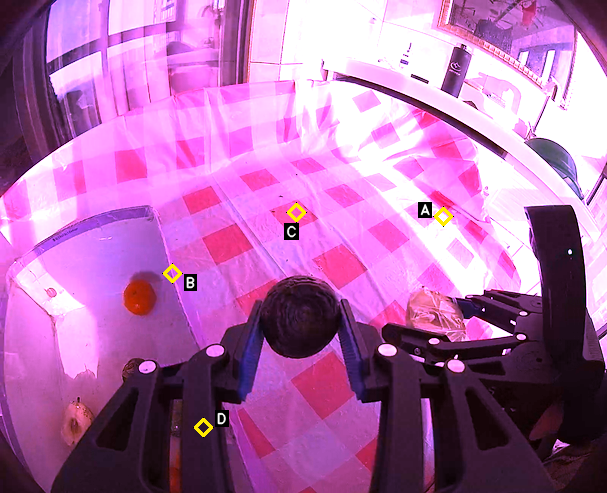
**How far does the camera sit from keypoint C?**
369mm.

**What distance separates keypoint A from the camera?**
427mm.

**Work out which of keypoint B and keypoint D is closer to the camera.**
Keypoint D.

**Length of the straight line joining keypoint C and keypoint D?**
342mm.

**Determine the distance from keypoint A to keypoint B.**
488mm.

